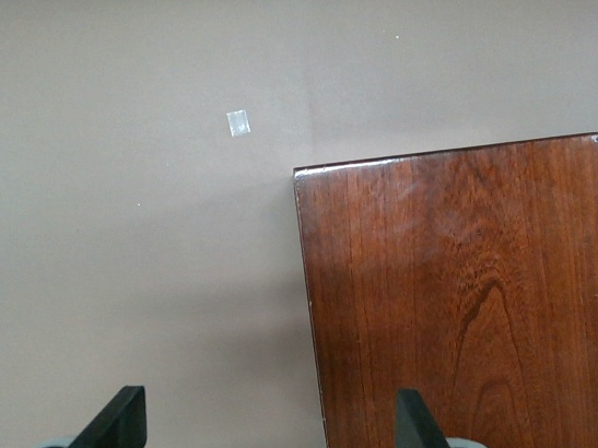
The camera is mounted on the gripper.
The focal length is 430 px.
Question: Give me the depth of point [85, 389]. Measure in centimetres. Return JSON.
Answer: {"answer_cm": 56.5}

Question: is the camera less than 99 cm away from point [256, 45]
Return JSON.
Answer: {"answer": true}

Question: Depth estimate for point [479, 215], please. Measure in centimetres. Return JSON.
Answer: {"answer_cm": 35.0}

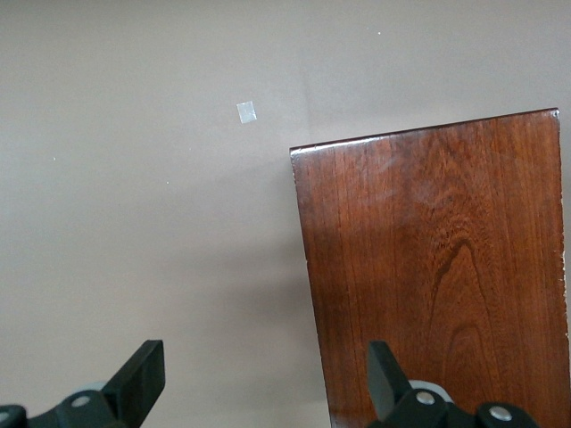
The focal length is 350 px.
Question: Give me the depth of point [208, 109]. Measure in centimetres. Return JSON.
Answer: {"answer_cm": 52.7}

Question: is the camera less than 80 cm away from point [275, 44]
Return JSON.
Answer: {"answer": true}

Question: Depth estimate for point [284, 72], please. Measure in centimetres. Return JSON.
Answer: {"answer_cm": 51.8}

